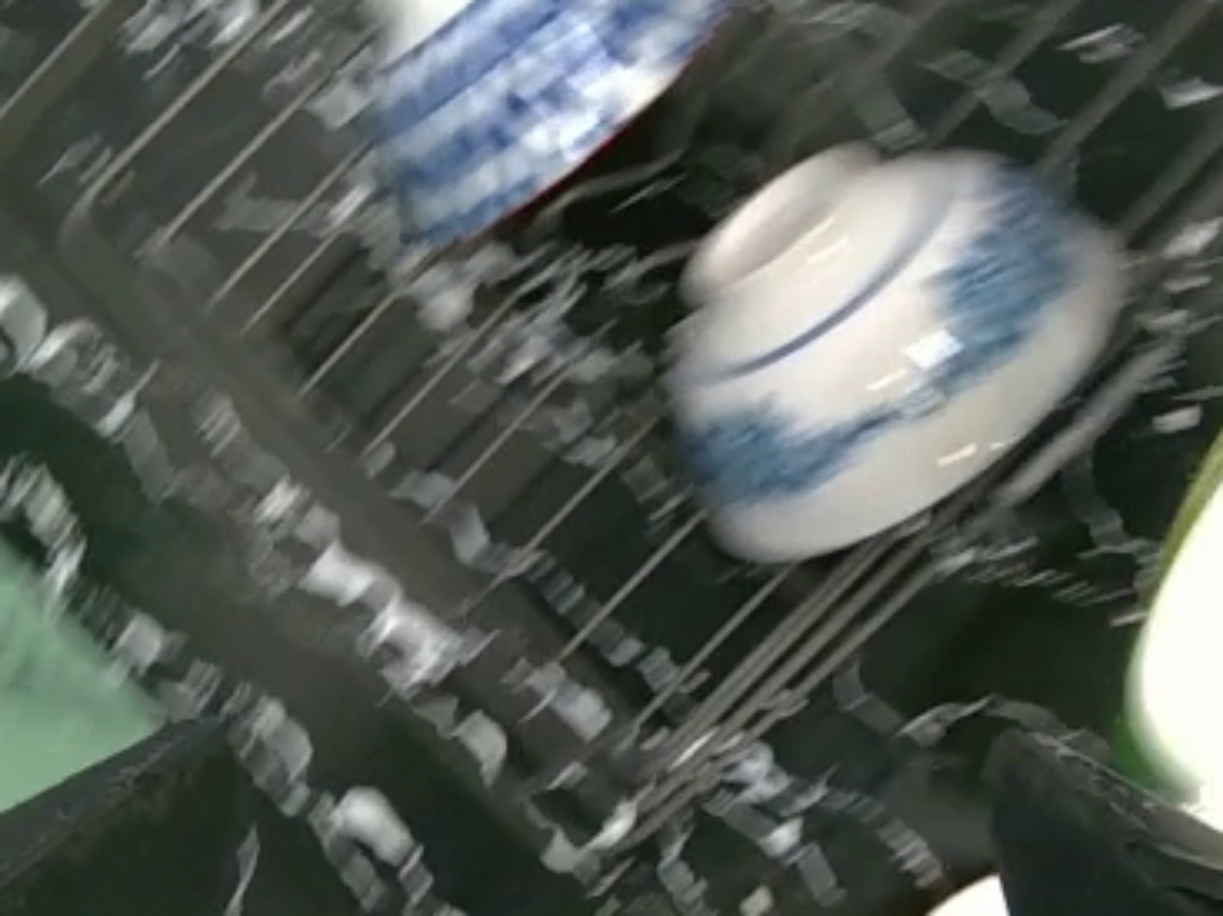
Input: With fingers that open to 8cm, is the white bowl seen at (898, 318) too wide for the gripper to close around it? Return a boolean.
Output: true
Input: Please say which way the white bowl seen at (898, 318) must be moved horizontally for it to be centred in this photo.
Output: left
